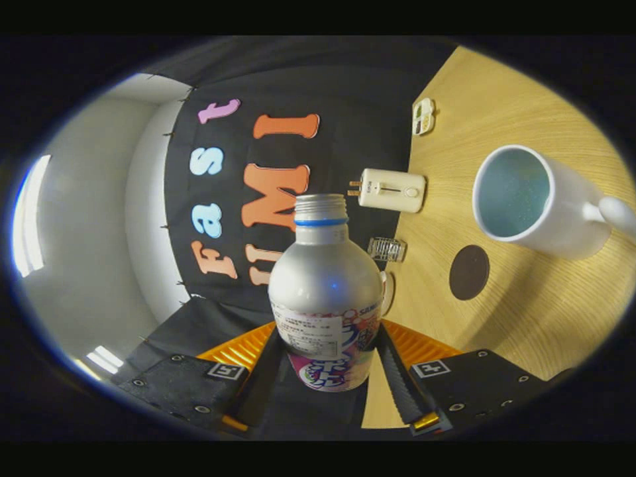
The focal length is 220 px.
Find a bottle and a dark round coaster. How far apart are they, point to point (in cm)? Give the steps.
Bottle: at (324, 287), depth ≈ 9.4 cm
Dark round coaster: at (468, 270), depth ≈ 20.1 cm
Gap across the image ≈ 16.3 cm
Depth gap = 20.1 - 9.4 = 10.7 cm
Distance = sqrt(gap across the image^2 + depth gap^2) = sqrt(16.3^2 + 10.7^2) = 19.5 cm
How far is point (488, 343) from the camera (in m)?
0.13
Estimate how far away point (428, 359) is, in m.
0.08
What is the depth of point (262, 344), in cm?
10.4
